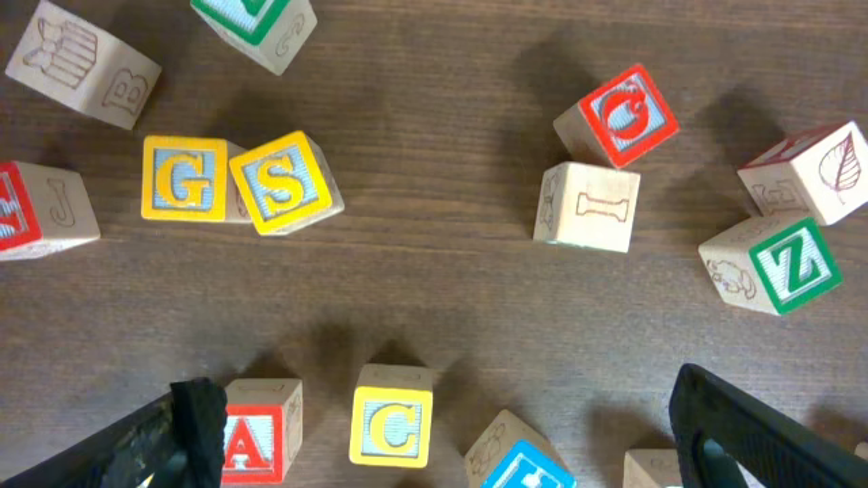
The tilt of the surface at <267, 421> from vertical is 90°.
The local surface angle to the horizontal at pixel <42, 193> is 90°.
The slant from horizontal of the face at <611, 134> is 1°.
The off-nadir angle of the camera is 3°.
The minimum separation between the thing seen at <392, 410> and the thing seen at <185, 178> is 7.5 centimeters.
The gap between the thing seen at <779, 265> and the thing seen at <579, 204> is 4.5 centimeters.
